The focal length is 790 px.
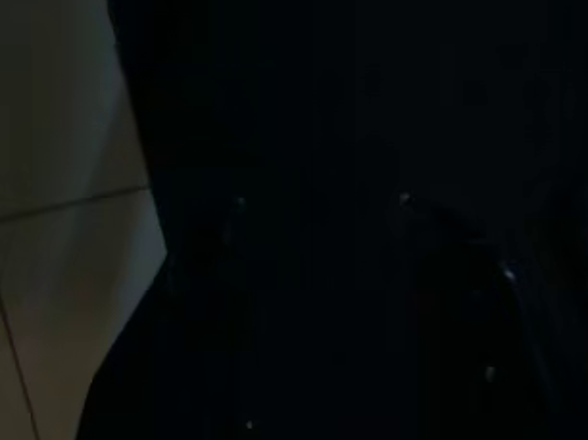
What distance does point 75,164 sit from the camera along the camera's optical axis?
69.0 centimetres

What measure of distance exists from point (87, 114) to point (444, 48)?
31.1cm

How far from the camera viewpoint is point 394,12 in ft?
1.887

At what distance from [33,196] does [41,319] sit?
0.118 meters

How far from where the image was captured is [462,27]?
1.856ft

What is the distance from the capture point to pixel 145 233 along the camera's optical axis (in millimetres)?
686

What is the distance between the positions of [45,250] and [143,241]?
0.340 ft

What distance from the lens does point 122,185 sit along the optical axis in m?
0.680

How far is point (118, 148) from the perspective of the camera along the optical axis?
0.672m

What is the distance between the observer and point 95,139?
67.7cm

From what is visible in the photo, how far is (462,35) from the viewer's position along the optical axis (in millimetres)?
567

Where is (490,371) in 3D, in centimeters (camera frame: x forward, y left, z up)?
(7.5, -1.8, -1.4)

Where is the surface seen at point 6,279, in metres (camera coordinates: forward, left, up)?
(0.742, 0.271, -0.055)

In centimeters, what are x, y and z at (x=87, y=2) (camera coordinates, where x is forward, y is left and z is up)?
(64.3, 17.5, 18.4)

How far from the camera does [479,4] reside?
55.9cm
